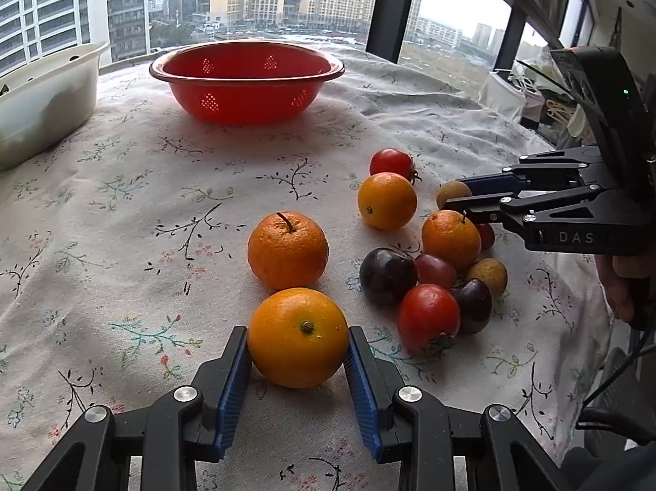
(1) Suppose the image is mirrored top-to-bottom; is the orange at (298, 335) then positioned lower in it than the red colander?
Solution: no
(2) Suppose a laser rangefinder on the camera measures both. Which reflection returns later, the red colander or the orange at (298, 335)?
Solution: the red colander
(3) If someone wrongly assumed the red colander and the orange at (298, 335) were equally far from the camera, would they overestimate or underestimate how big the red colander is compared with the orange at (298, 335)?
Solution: underestimate
